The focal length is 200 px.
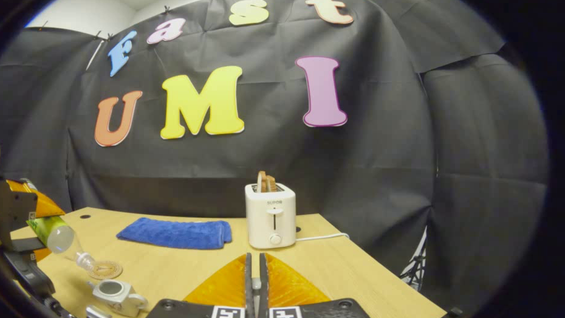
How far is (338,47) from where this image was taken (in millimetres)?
693

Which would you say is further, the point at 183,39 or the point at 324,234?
the point at 183,39

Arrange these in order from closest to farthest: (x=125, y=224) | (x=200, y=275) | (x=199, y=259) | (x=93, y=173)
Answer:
(x=200, y=275) → (x=199, y=259) → (x=125, y=224) → (x=93, y=173)

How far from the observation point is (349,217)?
2.375ft

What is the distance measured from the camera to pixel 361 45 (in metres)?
0.686

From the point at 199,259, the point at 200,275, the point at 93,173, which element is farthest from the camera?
the point at 93,173

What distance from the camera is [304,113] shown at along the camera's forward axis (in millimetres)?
709

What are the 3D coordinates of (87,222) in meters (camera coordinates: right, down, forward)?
(-0.821, 0.277, 0.494)

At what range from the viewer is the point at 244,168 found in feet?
2.390

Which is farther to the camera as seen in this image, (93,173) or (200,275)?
(93,173)

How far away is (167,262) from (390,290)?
1.605 feet

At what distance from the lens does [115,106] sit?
731 mm

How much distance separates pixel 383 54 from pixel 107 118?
53.15 inches

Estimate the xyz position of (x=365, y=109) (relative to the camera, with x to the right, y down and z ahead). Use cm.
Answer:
(31.5, -21.5, 69.3)

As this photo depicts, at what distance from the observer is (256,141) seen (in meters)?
0.722

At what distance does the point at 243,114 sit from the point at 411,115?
26.01 inches

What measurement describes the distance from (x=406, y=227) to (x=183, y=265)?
801 mm

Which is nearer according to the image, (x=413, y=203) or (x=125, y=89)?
(x=413, y=203)

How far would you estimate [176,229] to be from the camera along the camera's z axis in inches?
21.67

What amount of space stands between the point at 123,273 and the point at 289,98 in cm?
78.7

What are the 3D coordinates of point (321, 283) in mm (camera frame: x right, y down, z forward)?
(84, 261, 305)

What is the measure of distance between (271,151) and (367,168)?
36.5 cm

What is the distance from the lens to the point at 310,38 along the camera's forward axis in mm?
719
